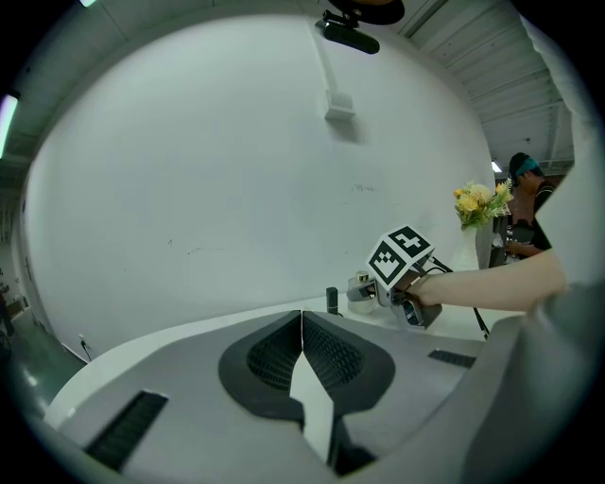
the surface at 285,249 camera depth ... 36.6cm
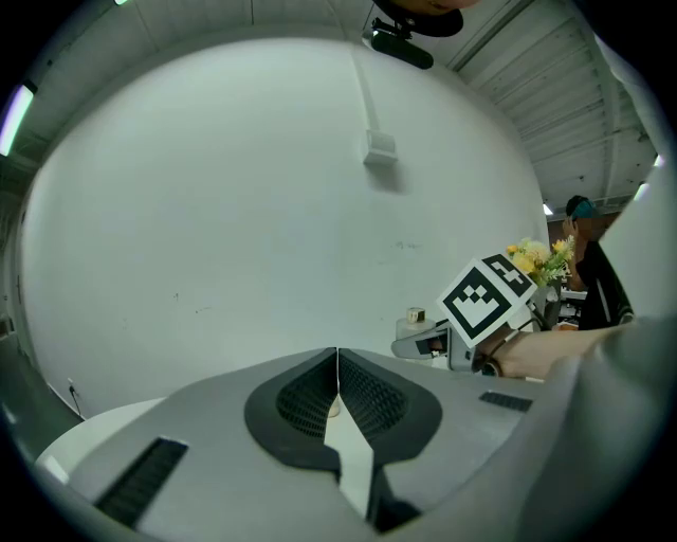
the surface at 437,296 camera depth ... 41.1cm
